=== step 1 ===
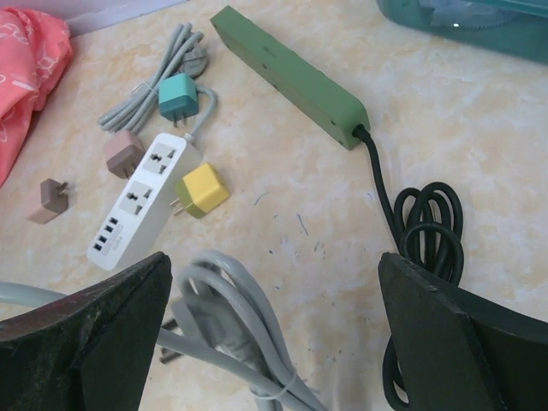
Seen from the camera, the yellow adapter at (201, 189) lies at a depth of thirty-seven centimetres.
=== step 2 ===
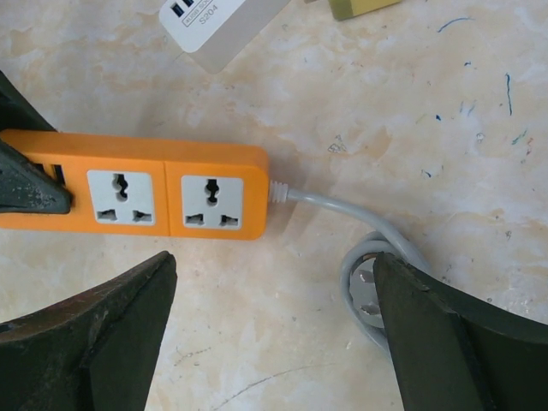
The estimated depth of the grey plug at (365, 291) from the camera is twenty-one centimetres.
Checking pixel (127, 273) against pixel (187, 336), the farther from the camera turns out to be pixel (187, 336).
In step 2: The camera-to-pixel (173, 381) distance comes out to twenty-six centimetres.
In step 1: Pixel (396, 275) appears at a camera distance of thirteen centimetres.
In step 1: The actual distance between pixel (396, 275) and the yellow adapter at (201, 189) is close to twenty-seven centimetres.
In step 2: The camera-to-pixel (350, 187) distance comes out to twenty-three centimetres.
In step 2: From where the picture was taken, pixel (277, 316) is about twenty-four centimetres away.
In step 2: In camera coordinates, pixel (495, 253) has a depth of twenty centimetres.
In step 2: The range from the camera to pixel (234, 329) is twenty-five centimetres.
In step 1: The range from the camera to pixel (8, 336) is seven centimetres.
